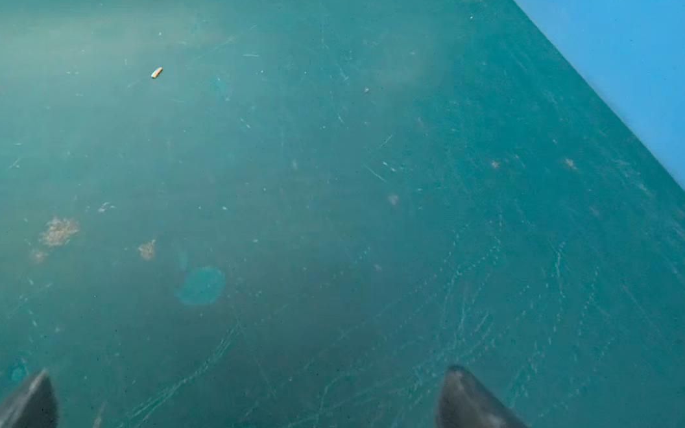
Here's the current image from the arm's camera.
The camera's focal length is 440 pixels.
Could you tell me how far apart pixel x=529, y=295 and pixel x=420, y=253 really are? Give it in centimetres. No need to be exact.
Straight line: 5 cm.
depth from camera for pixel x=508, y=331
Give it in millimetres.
Depth: 205 mm.
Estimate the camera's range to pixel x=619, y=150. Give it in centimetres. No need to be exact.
28 cm.
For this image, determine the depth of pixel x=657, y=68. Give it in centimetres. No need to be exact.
I'd say 29 cm.
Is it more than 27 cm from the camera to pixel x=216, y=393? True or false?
False.
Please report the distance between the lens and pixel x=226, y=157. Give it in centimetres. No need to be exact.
The depth is 21 cm.
